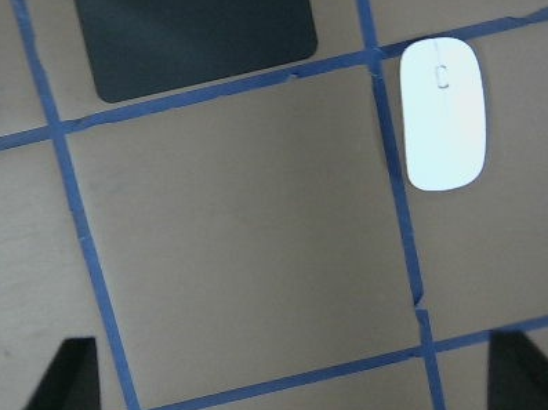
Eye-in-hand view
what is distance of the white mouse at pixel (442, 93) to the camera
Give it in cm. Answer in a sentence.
The estimated depth of the white mouse at pixel (442, 93) from the camera is 45.6 cm.

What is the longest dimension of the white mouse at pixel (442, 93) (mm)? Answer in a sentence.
The actual length of the white mouse at pixel (442, 93) is close to 111 mm.

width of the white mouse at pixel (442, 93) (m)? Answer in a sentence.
Side to side, the width of the white mouse at pixel (442, 93) is about 0.058 m.

